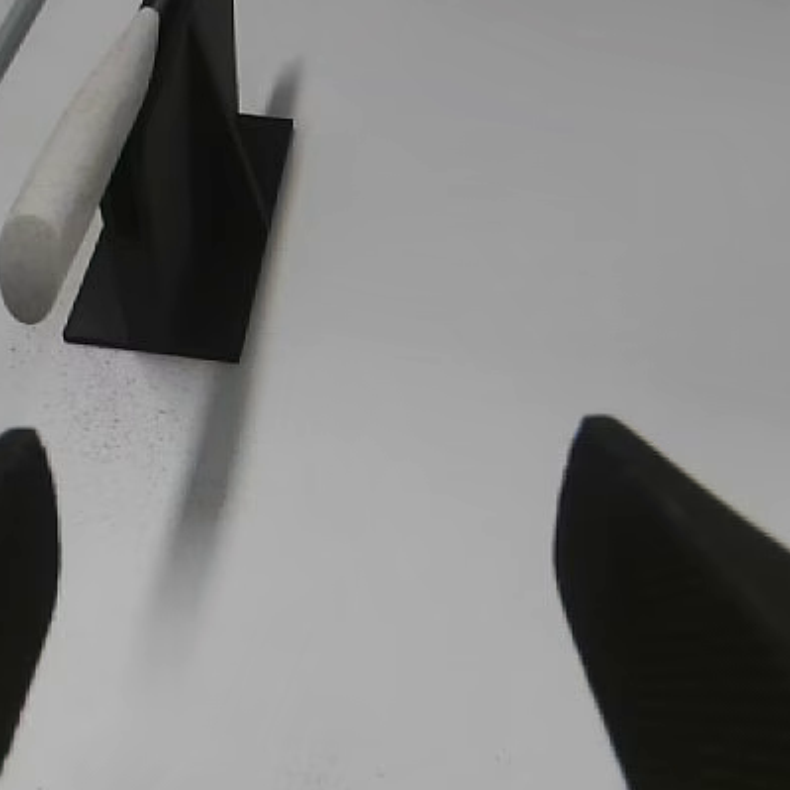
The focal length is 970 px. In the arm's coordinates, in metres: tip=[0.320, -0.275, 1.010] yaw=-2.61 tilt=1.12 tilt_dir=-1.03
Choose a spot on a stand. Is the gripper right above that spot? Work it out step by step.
Stand: pixel (193, 181)
Where the gripper would land: below the picture
Error right in the picture ≈ -0.051 m
Error up in the picture ≈ 0.248 m
Picture right, in the arm's axes = (cos(yaw), sin(yaw)) = (cos(-2.61), sin(-2.61)) = (-0.862, -0.507)
Picture up, in the arm's axes = (-sin(yaw), cos(yaw)) = (0.507, -0.862)
Move = error right * picture right + error up * picture up = -0.051 * (-0.862, -0.507) + 0.248 * (0.507, -0.862) = (0.170, -0.188) m
Goal = tip + move = (0.320, -0.275) + (0.170, -0.188) = (0.490, -0.463) m
Length of the move = sqrt(0.170^2 + (-0.188)^2) = 0.253 m
Lined up (within 0.02 m)? 0.253 >= 0.02, so no
